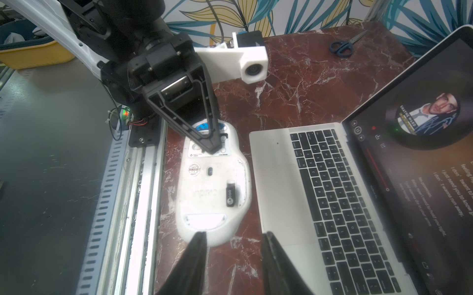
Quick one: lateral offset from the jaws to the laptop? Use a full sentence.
Seen from the wrist camera, the laptop is offset from the fingertips by 255 mm to the right.

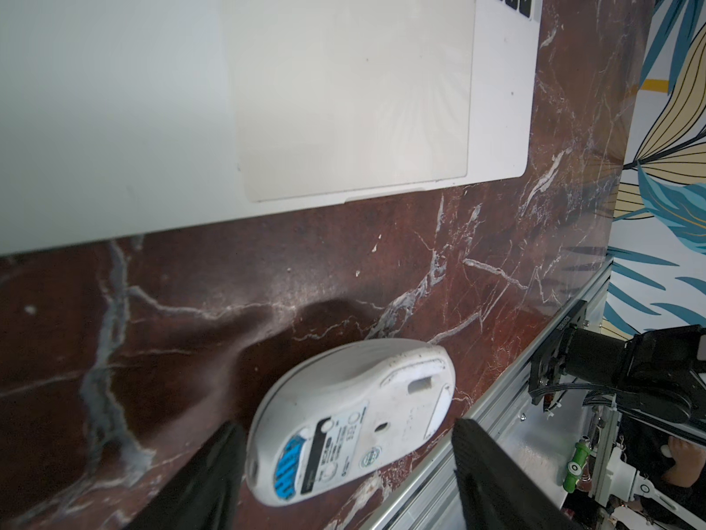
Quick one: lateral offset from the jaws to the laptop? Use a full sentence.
Seen from the wrist camera, the laptop is offset from the fingertips by 58 mm to the left.

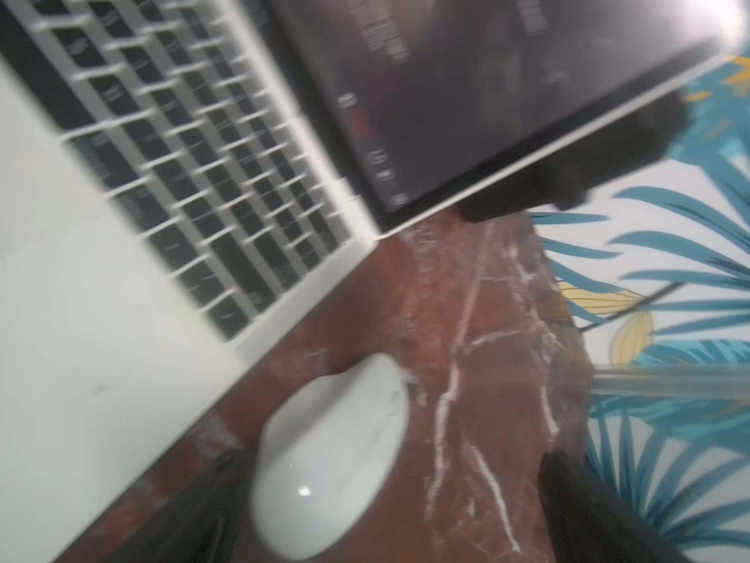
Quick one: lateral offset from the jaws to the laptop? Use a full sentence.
Seen from the wrist camera, the laptop is offset from the fingertips by 102 mm to the left.

